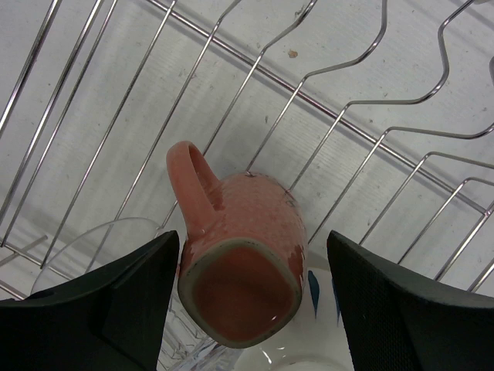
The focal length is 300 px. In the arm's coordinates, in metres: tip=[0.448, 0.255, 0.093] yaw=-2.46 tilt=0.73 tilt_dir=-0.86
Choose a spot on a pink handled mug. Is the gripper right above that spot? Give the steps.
Pink handled mug: at (242, 274)
Going straight down, the gripper lands at: (250, 226)
Error right in the image ≈ -0.001 m
Error up in the image ≈ -0.008 m
Image right, in the arm's axes = (cos(yaw), sin(yaw)) = (cos(-2.46), sin(-2.46)) = (-0.777, -0.630)
Image up, in the arm's axes = (-sin(yaw), cos(yaw)) = (0.630, -0.777)
Move = error right · image right + error up · image up = -0.001 · (-0.777, -0.630) + (-0.008) · (0.630, -0.777) = (-0.004, 0.007) m
Goal = tip + move = (0.448, 0.255) + (-0.004, 0.007) = (0.444, 0.262) m
Distance to move = √((-0.004)² + 0.007²) = 0.008 m
Lined up (within 0.02 m)? 0.008 < 0.02, so yes
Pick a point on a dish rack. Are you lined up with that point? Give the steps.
Dish rack: at (356, 100)
Going straight down, the gripper lands at: (250, 226)
Error right in the image ≈ 0.070 m
Error up in the image ≈ 0.070 m
Image right, in the arm's axes = (cos(yaw), sin(yaw)) = (cos(-2.46), sin(-2.46)) = (-0.777, -0.630)
Image up, in the arm's axes = (-sin(yaw), cos(yaw)) = (0.630, -0.777)
Move = error right · image right + error up · image up = 0.070 · (-0.777, -0.630) + 0.070 · (0.630, -0.777) = (-0.010, -0.098) m
Goal = tip + move = (0.448, 0.255) + (-0.010, -0.098) = (0.438, 0.157) m
Distance to move = √((-0.010)² + (-0.098)²) = 0.099 m
Lined up (within 0.02 m)? 0.099 ≥ 0.02, so no
